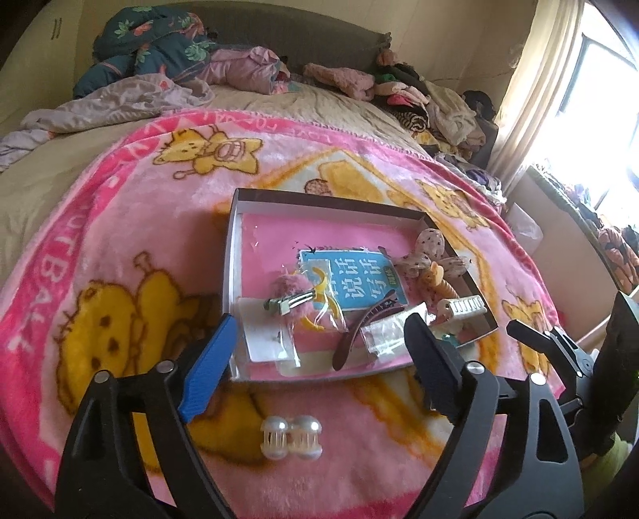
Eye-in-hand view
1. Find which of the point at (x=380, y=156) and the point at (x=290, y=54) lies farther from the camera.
the point at (x=290, y=54)
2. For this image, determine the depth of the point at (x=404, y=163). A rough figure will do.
668 mm
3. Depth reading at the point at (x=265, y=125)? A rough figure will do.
550 mm
